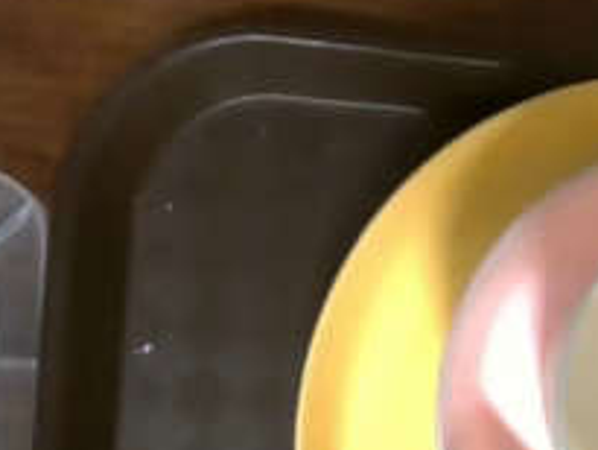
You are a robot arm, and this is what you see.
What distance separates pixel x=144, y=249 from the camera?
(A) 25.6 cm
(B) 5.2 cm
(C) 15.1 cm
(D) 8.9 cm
A
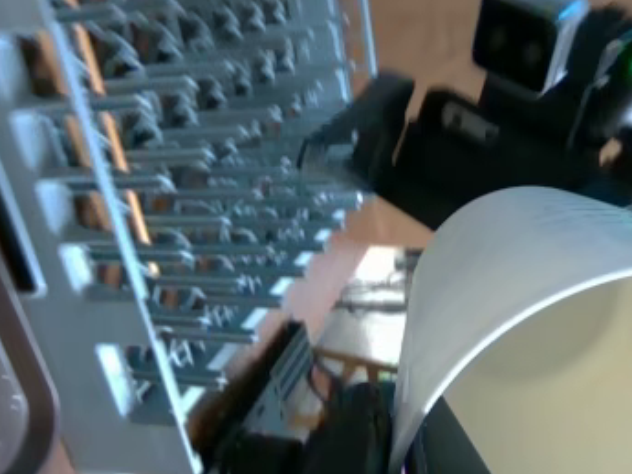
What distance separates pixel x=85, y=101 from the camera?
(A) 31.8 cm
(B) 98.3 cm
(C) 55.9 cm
A
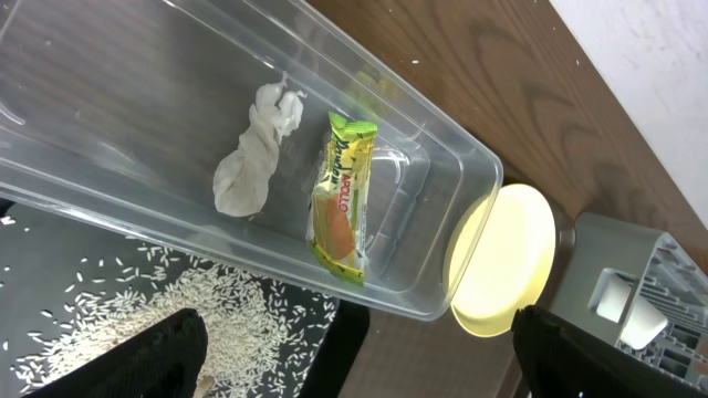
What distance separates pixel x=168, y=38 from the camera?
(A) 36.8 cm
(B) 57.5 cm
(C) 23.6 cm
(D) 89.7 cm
C
